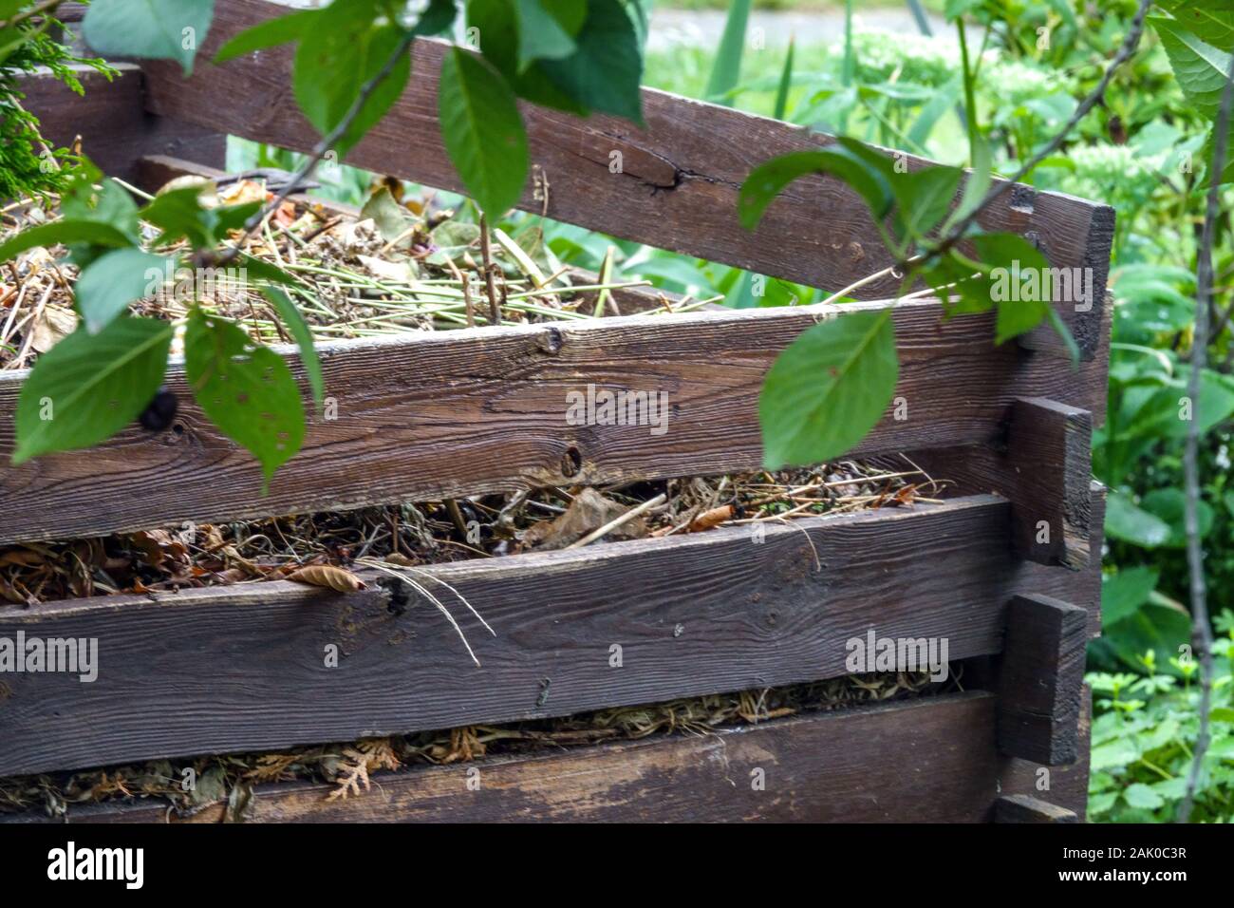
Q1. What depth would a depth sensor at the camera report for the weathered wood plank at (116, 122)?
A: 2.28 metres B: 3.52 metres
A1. A

